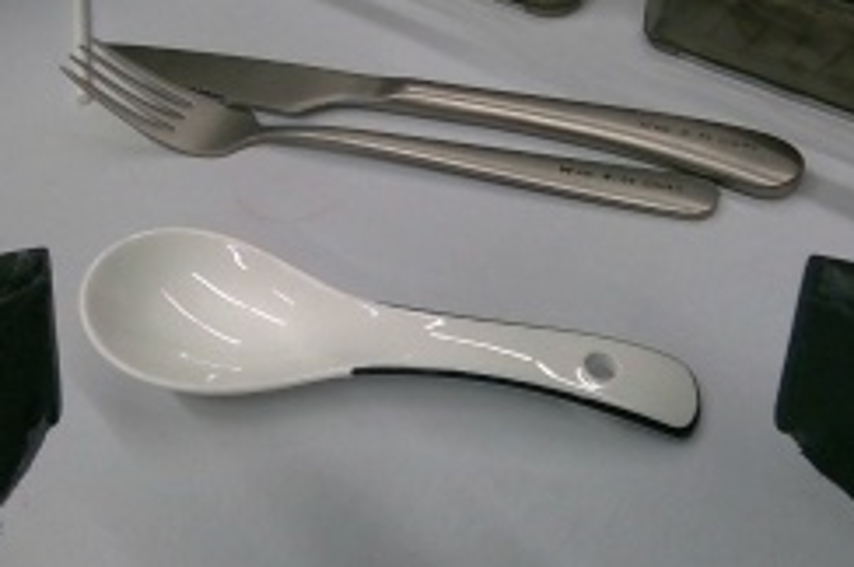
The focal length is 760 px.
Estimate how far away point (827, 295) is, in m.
0.079
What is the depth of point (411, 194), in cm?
20.6
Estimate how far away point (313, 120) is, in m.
0.237
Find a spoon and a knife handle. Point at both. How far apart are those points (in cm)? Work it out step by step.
Spoon: pixel (211, 320), depth ≈ 18.1 cm
Knife handle: pixel (729, 155), depth ≈ 18.7 cm
Gap across the image ≈ 13.3 cm
Depth gap = 18.7 - 18.1 = 0.6 cm
Total distance = √(gap across the image² + depth gap²) = √(13.3² + 0.6²) = 13.3 cm
